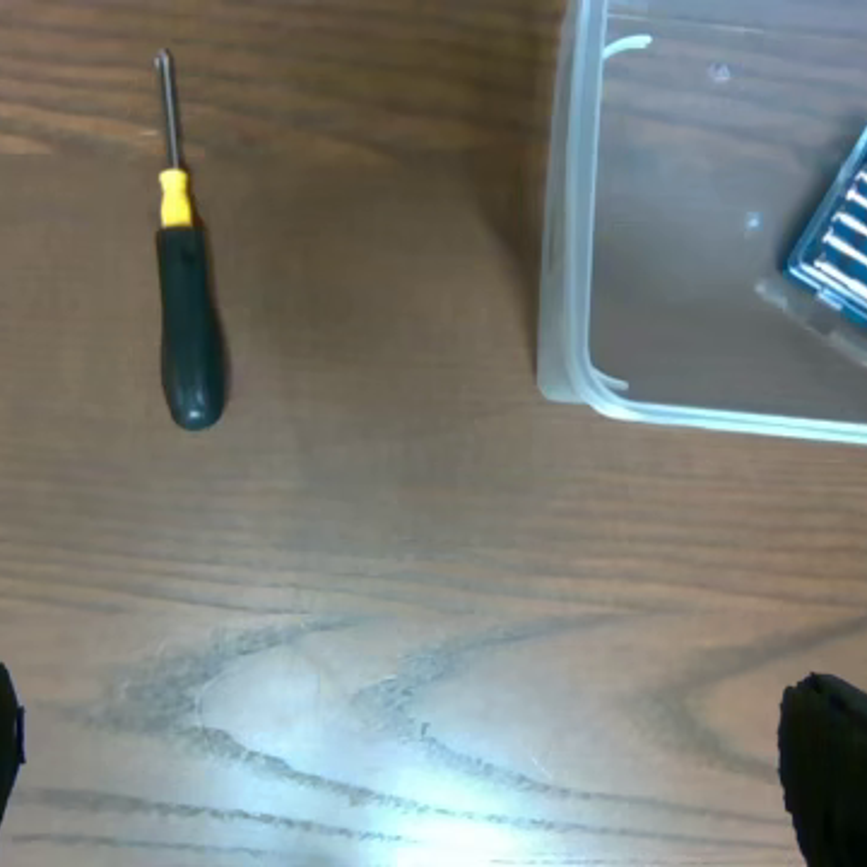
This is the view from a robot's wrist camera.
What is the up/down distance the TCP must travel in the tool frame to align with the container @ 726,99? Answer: Move 55 millimetres up.
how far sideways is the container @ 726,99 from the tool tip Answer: 134 millimetres to the right or so.
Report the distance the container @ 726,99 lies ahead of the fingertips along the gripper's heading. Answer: Roughly 281 millimetres ahead of the tips.
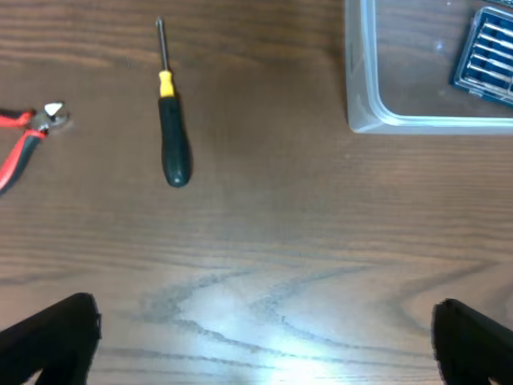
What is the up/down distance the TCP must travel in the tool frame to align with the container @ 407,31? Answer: Move 64 millimetres up.
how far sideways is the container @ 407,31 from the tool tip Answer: 129 millimetres to the right or so.
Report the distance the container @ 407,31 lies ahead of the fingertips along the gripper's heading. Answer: Roughly 280 millimetres ahead of the tips.
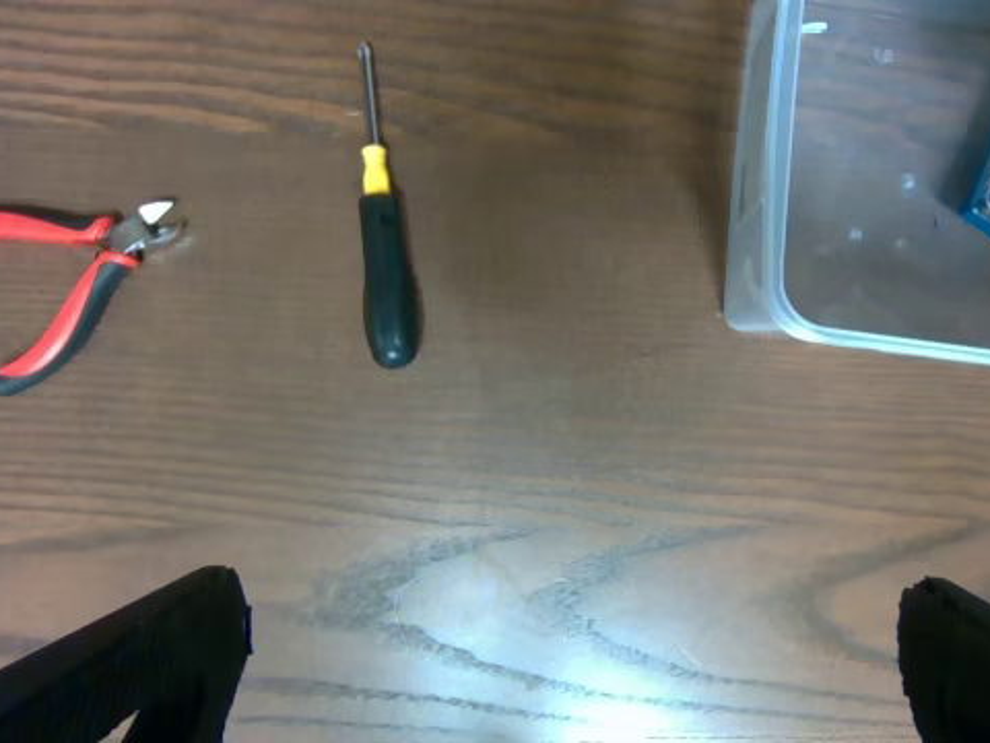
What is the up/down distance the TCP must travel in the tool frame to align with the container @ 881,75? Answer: Move 60 millimetres up.
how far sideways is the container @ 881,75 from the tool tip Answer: 149 millimetres to the right or so.
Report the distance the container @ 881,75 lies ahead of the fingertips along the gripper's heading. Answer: Roughly 285 millimetres ahead of the tips.
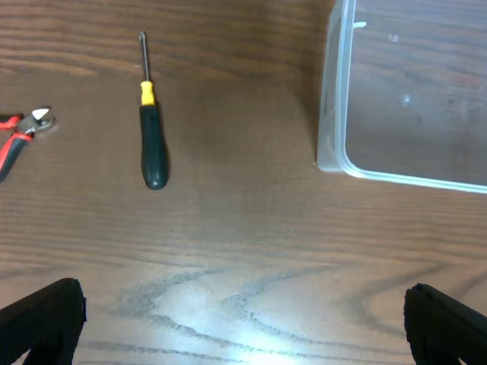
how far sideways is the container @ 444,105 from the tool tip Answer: 202 millimetres to the right or so.
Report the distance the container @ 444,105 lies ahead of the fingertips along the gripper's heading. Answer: Roughly 261 millimetres ahead of the tips.
